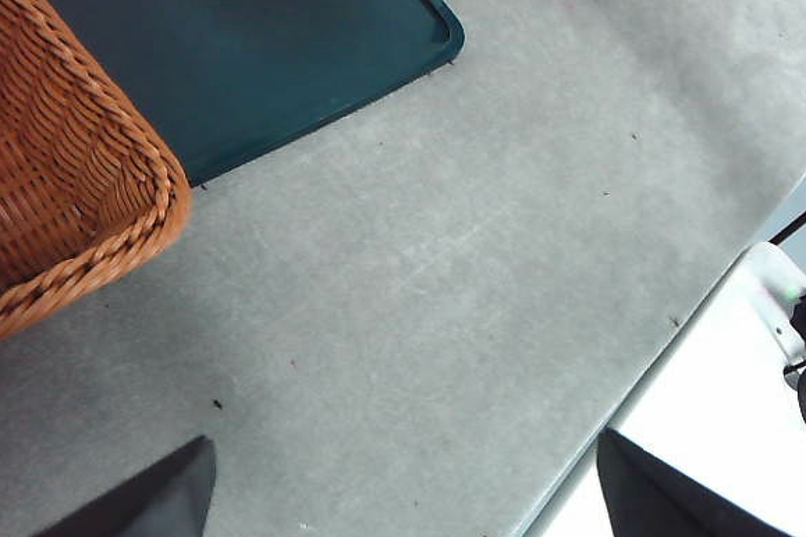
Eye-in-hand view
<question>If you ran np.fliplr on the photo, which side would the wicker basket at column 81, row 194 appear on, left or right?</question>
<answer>right</answer>
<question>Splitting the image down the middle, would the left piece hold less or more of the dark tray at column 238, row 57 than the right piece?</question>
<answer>more</answer>
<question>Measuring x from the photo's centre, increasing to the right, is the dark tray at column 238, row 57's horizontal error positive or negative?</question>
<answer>negative</answer>
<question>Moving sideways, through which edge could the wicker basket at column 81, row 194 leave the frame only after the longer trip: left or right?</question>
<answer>right</answer>
